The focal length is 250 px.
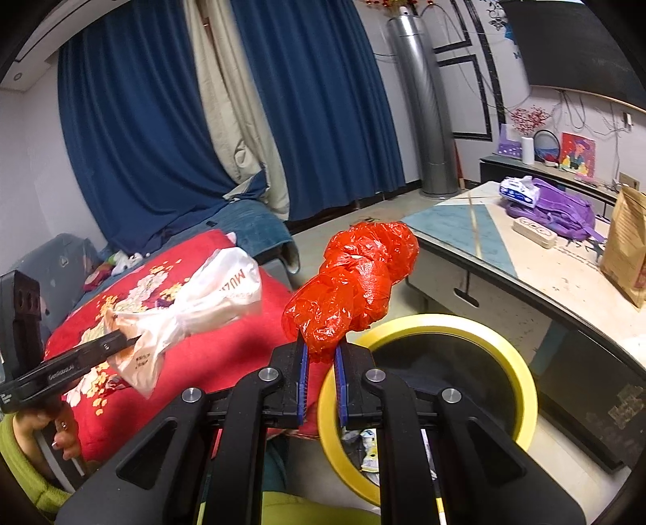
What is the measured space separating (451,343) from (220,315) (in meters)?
0.314

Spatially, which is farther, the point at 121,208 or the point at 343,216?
the point at 343,216

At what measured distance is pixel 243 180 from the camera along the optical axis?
165.3cm

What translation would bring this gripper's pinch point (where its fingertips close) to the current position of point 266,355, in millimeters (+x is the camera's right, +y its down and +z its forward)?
(-67, 72, 154)

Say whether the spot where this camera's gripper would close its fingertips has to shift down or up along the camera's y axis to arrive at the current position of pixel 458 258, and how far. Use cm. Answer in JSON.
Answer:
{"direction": "up", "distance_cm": 5.6}

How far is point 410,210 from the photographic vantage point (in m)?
1.984

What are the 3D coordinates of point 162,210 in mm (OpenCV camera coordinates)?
(-1150, -396, 1497)

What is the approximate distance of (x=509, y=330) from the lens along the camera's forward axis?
525mm

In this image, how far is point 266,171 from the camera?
1.657 metres

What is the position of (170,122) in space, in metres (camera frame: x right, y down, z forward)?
(-1.102, -1.045, 1.349)

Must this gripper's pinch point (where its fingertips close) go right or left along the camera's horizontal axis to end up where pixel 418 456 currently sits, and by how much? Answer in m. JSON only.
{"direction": "right", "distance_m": 0.023}

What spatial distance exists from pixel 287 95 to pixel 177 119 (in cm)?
86.1

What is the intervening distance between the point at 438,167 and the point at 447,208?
142.8cm

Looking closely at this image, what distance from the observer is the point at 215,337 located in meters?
0.328

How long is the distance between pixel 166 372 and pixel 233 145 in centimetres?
164.6

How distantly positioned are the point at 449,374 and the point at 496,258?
0.374 metres

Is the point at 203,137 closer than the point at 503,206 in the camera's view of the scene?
No

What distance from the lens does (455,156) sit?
6.286ft

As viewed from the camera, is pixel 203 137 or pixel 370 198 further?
pixel 370 198

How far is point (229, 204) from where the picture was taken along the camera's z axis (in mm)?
1609

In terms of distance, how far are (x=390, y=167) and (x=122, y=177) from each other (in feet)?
7.361

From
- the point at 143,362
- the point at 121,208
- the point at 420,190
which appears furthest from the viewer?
the point at 420,190

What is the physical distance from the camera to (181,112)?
1340mm

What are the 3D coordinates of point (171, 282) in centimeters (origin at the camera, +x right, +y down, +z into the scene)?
(-36.9, 4.3, 53.1)

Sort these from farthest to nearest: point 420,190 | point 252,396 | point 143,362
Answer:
point 420,190
point 143,362
point 252,396

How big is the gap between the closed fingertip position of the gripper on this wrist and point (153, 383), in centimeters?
16.3

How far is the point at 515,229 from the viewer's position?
1.982 feet
